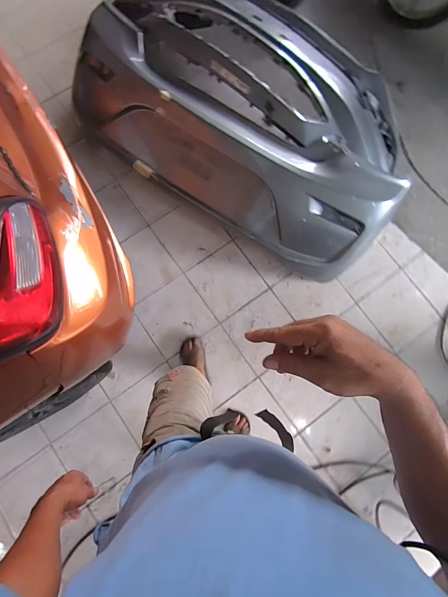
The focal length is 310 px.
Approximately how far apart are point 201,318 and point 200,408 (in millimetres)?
702

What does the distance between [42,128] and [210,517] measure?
103.1 centimetres

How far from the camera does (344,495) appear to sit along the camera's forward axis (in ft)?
4.315

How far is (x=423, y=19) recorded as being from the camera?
5.671 ft

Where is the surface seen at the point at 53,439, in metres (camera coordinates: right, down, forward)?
(-0.723, 0.599, 1.255)

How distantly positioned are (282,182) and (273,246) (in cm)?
24.6

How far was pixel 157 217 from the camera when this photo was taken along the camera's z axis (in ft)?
4.865

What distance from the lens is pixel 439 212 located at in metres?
1.611

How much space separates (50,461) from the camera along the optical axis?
1240mm

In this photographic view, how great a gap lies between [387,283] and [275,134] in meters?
0.843

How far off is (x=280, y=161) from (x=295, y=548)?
1154mm

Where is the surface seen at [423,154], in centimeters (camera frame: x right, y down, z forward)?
(102.3, -74.7, 167.3)

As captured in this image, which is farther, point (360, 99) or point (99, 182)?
point (99, 182)

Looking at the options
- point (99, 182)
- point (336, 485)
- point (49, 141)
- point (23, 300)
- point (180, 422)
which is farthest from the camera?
point (99, 182)

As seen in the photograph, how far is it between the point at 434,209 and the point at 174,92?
53.36 inches

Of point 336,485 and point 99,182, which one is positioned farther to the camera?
point 99,182

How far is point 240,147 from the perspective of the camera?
1178 mm

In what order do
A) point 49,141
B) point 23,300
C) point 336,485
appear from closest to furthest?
point 23,300
point 49,141
point 336,485

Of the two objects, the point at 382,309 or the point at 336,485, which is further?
the point at 382,309

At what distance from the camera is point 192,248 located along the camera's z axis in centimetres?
146.5

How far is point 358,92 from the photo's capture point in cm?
125.5

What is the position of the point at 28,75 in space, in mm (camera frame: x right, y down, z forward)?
(-1010, -1148, 1547)

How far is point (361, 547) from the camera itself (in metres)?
0.256
